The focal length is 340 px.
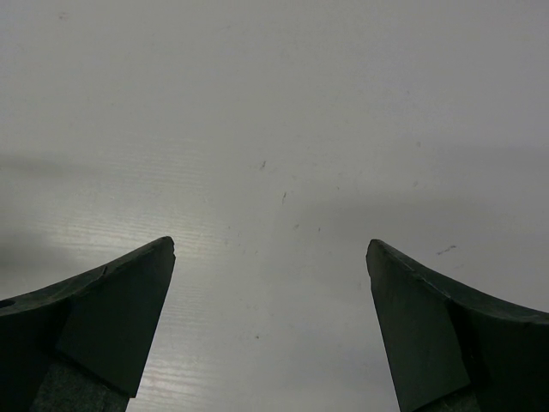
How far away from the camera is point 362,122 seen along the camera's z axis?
324mm

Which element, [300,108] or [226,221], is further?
[300,108]

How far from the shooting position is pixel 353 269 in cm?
29.2

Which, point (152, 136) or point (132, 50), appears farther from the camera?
point (132, 50)

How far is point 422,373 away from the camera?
90 millimetres

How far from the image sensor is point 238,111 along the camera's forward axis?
1.077 feet

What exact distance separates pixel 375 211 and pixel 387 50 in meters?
0.17

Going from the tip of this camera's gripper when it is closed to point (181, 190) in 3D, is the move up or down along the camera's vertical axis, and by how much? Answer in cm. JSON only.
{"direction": "up", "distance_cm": 3.1}

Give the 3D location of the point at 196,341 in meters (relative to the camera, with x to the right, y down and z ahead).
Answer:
(-0.071, 0.114, 0.280)

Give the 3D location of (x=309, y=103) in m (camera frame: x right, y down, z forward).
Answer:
(0.027, -0.098, 0.329)

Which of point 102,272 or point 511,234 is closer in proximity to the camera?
point 102,272

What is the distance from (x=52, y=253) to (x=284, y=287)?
0.21 metres

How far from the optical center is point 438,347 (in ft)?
0.26

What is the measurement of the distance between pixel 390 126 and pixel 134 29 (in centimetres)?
28.4

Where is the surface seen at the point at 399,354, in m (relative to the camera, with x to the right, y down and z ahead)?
(0.038, 0.049, 0.108)

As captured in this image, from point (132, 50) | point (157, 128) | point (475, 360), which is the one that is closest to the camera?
point (475, 360)

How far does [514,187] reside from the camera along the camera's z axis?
0.31 meters

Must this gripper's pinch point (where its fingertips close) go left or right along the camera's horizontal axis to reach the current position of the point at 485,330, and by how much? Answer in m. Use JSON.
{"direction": "right", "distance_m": 0.043}

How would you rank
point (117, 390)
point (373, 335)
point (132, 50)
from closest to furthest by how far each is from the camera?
point (117, 390) < point (373, 335) < point (132, 50)

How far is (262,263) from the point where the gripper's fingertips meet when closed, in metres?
0.15

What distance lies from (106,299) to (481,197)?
1.032 ft

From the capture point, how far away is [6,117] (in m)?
0.33

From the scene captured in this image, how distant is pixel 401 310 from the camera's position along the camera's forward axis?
0.11 meters

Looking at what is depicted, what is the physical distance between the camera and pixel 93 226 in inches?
11.98

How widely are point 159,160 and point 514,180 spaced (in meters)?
0.33

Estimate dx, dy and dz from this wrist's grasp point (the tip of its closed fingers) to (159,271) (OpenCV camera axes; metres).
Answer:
(-0.043, 0.008, -0.016)

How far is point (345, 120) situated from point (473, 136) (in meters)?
0.12
